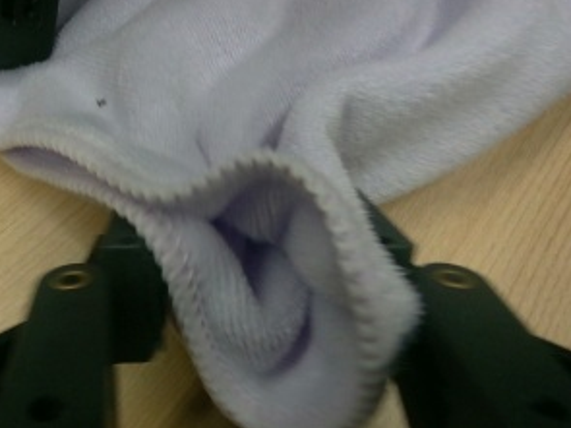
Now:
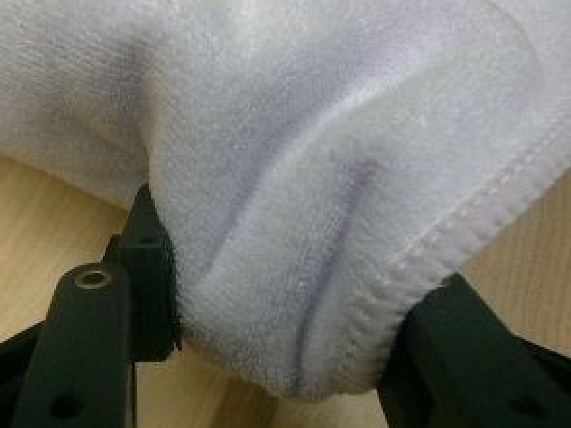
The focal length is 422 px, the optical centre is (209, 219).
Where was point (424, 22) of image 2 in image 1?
out of view
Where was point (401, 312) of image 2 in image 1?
moved
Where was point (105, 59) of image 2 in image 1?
out of view
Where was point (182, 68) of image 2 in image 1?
out of view
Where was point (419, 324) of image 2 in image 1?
on the gripper
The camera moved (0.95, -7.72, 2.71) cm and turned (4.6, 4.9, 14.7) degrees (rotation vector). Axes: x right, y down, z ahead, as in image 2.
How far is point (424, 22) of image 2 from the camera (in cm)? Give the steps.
Match in image 1: out of view, so can't triangulate
Depth by eye: about 7.3 cm
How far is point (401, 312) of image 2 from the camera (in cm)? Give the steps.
Match in image 1: it moved, so can't triangulate
Depth by eye: about 6.7 cm
